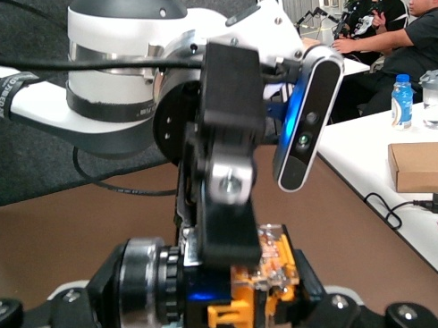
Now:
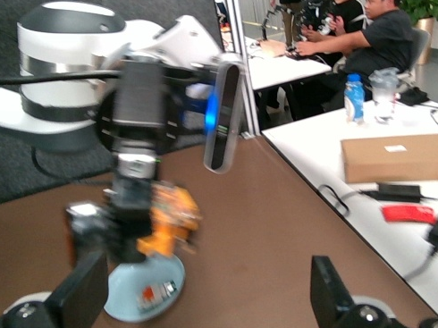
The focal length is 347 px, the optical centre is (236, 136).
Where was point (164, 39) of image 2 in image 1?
[241, 26]
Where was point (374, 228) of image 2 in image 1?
[432, 244]
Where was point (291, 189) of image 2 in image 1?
[336, 195]
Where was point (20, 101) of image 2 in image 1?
[65, 96]
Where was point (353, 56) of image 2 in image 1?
[393, 56]
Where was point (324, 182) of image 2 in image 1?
[371, 190]
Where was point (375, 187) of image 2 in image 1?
[431, 197]
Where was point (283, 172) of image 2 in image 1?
[326, 176]
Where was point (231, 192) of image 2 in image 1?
[271, 196]
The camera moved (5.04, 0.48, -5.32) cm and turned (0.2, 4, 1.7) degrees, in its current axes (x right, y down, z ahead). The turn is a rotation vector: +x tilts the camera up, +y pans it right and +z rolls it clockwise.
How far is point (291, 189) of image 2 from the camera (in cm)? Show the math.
Same point in image 1: (336, 195)
Lens distortion: small
Without the rotation = (336, 195) rotated by (-0.2, -4, -1.7) degrees = (312, 193)
Disparity in x = 312 - 291 = 21 px
Pixels from centre = 312 - 236 = 76 px
Depth = (focal length · move right - pixels from centre · move ahead) / disparity = (347 · 5.04 - 76 · (-5.32)) / 21 = (1748.88 - (-404.32)) / 21 = 2153.2 / 21 = 102.5 cm
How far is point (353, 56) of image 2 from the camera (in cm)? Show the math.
Same point in image 1: (393, 56)
Lens distortion: small
Without the rotation = (393, 56) rotated by (-0.2, -4, -1.7) degrees = (362, 55)
Disparity in x = 362 - 353 = 9 px, too small to triangulate
Depth by eye ≈ 227.4 cm
